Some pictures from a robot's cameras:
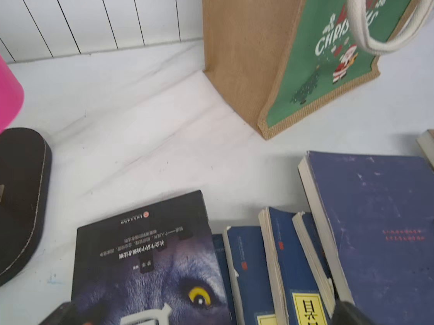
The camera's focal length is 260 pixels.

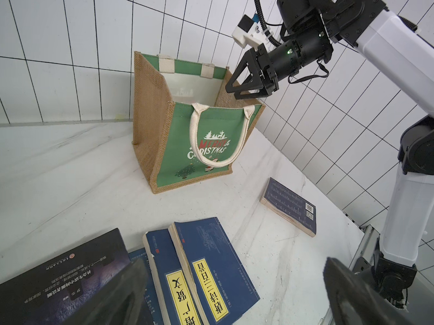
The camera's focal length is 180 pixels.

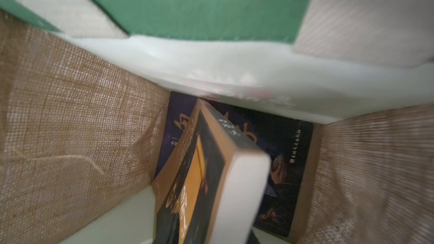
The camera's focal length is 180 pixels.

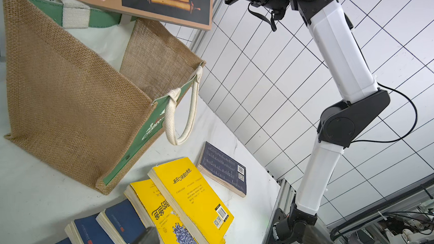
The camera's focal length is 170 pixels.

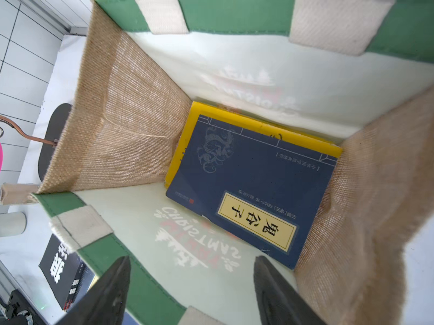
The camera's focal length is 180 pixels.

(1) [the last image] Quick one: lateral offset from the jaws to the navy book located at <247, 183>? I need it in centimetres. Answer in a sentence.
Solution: Laterally, the navy book located at <247, 183> lies away from the gripper tips by 7.6 cm right.
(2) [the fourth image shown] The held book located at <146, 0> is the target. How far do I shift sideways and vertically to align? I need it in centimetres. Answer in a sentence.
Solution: In the wrist camera view, aligning the jaws with the held book located at <146, 0> takes a move of 13.0 cm left and 14.5 cm up.
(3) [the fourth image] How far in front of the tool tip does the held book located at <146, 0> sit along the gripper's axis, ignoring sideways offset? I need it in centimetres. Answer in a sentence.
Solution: Moving straight along its axis, the tool tip reaches the level of the held book located at <146, 0> after 27.6 cm.
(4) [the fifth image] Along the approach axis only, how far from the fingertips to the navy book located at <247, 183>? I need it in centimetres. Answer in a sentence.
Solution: The approach-axis offset between the TCP and the navy book located at <247, 183> is 14.9 cm.
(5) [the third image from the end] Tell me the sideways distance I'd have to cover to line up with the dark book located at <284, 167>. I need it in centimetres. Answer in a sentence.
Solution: Seen from the wrist camera, the dark book located at <284, 167> is offset from the fingertips by 10.4 cm right.
